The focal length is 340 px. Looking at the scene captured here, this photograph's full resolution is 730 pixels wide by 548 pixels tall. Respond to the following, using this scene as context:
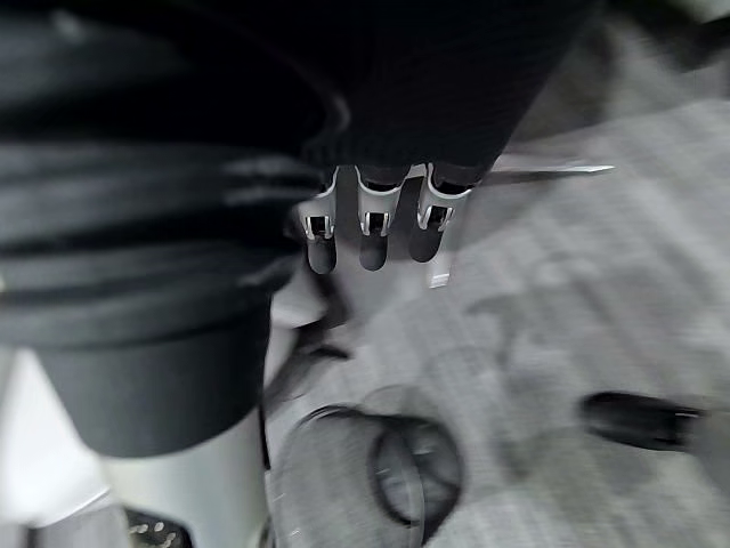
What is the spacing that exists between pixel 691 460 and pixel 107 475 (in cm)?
63.1

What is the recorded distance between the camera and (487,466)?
56.7cm

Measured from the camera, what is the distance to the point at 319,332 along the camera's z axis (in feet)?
2.552

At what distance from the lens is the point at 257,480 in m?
0.076

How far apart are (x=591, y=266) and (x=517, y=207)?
16.6 centimetres

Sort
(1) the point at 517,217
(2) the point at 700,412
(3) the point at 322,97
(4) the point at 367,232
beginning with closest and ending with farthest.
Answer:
(3) the point at 322,97 < (4) the point at 367,232 < (2) the point at 700,412 < (1) the point at 517,217

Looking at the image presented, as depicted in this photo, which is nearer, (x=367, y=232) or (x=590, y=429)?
(x=367, y=232)

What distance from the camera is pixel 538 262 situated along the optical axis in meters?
0.600

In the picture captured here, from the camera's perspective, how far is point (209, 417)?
6.2cm

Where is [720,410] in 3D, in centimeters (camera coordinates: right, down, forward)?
(46.5, 15.4, 42.8)

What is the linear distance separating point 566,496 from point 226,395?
2.018 ft

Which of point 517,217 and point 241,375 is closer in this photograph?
point 241,375

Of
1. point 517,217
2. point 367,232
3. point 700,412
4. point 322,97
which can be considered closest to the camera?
point 322,97

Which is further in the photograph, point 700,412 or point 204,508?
point 700,412

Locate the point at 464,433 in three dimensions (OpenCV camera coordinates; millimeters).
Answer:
(190, 250, 599)

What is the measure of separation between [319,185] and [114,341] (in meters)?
0.044

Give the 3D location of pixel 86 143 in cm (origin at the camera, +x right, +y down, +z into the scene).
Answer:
(-3.2, -1.7, 4.1)

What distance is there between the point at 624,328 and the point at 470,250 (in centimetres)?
27.5

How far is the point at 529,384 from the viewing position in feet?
1.848

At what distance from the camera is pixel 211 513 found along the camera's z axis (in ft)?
0.224

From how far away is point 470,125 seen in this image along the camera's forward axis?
67 mm

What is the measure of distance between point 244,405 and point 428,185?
0.099m

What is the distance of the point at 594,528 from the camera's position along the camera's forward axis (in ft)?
1.551
